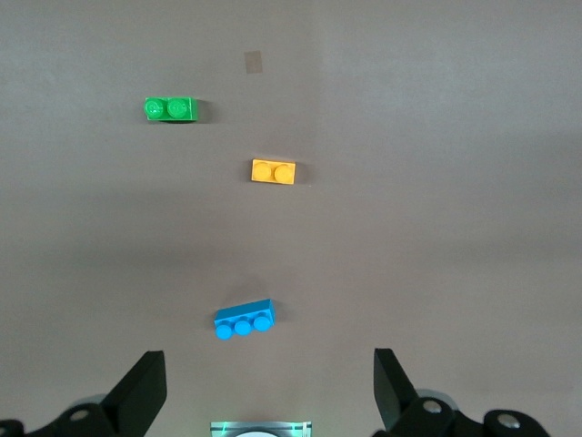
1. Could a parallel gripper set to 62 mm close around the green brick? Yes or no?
Yes
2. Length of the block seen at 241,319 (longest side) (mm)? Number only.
99
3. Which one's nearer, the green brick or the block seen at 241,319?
green brick
